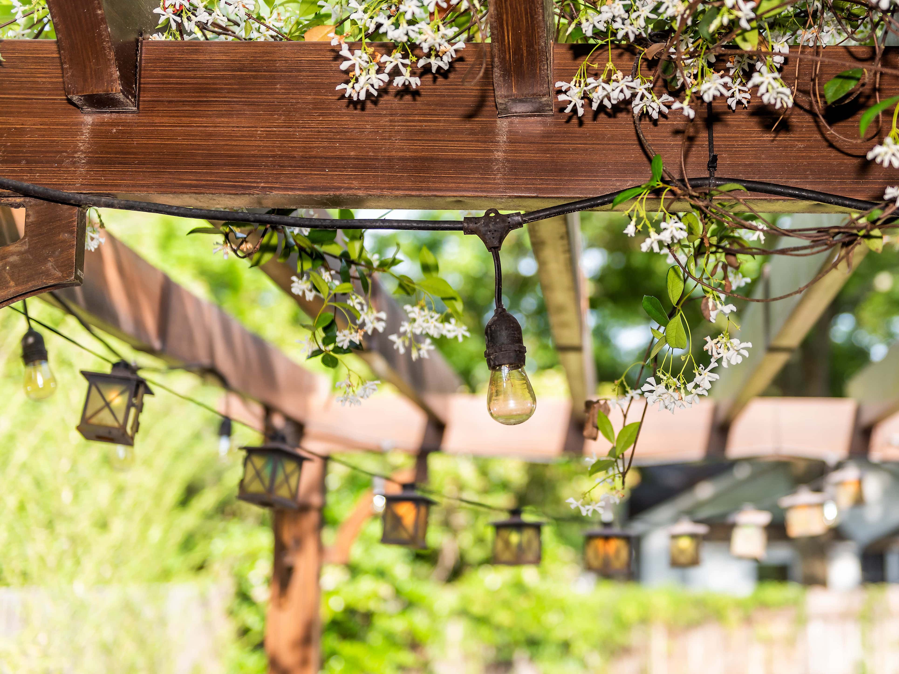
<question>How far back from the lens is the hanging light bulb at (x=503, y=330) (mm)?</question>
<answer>Approximately 1341 mm</answer>
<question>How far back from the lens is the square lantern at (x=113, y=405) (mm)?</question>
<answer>Approximately 2006 mm</answer>
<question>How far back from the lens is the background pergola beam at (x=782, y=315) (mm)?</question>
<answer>Approximately 2194 mm</answer>
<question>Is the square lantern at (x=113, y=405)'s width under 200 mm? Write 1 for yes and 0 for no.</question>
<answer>1</answer>
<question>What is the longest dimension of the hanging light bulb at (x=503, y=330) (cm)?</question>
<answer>Approximately 22.1 cm</answer>
